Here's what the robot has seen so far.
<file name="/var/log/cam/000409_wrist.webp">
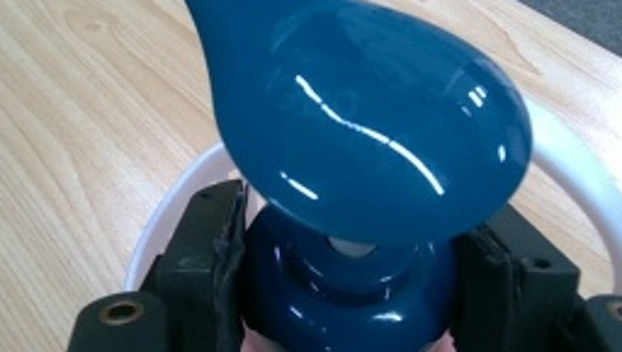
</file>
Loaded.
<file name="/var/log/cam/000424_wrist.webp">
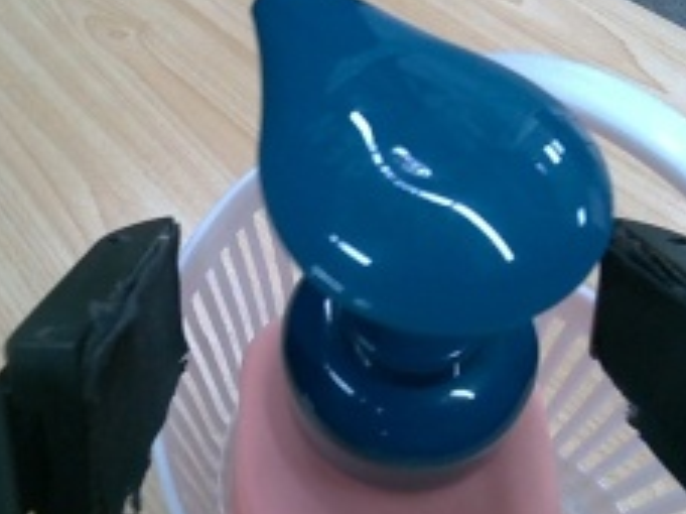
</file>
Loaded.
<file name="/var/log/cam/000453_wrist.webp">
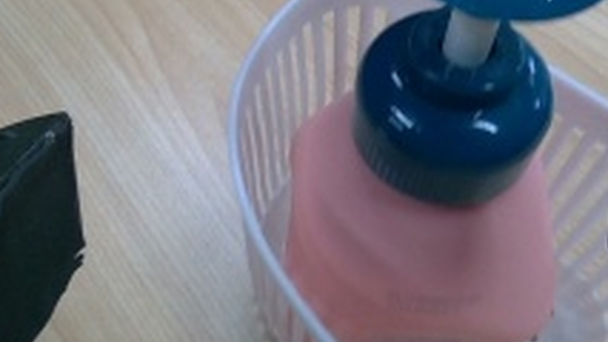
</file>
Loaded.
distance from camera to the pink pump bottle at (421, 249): 5.1 inches
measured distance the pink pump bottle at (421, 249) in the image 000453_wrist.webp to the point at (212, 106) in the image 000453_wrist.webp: 6.3 inches
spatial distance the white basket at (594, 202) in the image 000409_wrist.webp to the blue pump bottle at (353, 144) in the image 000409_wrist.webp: 3.0 inches
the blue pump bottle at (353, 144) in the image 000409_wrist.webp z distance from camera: 2.0 inches
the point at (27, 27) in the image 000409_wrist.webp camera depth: 12.4 inches
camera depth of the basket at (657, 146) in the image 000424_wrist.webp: 4.0 inches
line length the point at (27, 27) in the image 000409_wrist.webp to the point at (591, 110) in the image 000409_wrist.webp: 12.9 inches
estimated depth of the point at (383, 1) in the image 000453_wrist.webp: 7.2 inches
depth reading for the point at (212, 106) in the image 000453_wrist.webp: 10.6 inches
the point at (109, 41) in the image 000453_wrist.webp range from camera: 11.4 inches
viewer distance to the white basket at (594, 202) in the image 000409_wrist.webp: 4.2 inches
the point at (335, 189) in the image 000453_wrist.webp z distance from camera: 5.4 inches
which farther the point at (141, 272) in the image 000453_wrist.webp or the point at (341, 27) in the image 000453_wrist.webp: the point at (141, 272) in the image 000453_wrist.webp
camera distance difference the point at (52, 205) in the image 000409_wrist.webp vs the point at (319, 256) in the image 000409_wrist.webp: 7.0 inches
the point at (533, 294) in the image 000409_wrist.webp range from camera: 2.8 inches
